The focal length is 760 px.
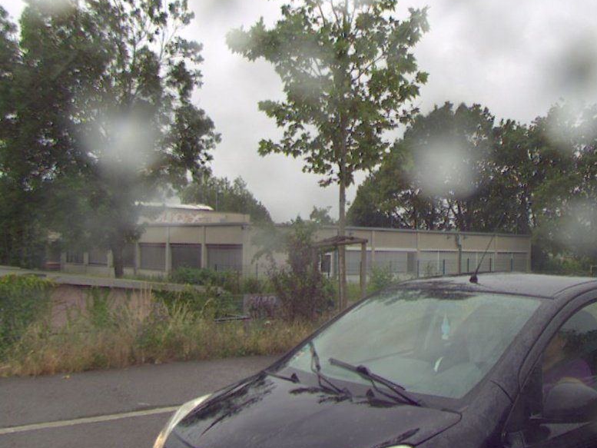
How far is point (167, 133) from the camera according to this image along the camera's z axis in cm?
3671

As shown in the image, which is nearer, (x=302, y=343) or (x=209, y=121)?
(x=302, y=343)

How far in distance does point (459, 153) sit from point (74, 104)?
46.4 metres

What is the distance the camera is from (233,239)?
158ft

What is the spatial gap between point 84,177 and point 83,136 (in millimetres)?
5352

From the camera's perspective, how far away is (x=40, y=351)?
26.7ft

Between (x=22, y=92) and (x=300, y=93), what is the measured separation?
21.0m

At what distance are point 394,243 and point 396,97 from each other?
42477 mm

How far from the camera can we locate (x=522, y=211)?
229 ft

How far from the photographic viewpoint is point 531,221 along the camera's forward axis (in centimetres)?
7335

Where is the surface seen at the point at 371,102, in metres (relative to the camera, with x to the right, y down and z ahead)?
(1.21, -1.91, 12.54)

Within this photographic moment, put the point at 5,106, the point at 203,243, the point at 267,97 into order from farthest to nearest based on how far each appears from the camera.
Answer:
1. the point at 203,243
2. the point at 5,106
3. the point at 267,97

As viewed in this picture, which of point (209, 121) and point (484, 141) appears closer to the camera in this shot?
point (209, 121)

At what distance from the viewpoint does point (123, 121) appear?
36071mm

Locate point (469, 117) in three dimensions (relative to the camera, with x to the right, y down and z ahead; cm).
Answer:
(1669, -1002, 7426)

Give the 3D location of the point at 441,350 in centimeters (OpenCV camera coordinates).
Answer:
(85, 73, 449)

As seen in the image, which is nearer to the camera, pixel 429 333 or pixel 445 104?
pixel 429 333

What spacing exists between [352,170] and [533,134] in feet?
200

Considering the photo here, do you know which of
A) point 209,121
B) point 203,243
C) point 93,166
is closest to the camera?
point 93,166

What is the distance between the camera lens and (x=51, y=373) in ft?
26.4

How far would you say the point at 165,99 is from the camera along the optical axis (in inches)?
1600

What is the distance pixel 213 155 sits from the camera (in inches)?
1534

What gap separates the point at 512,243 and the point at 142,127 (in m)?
38.2
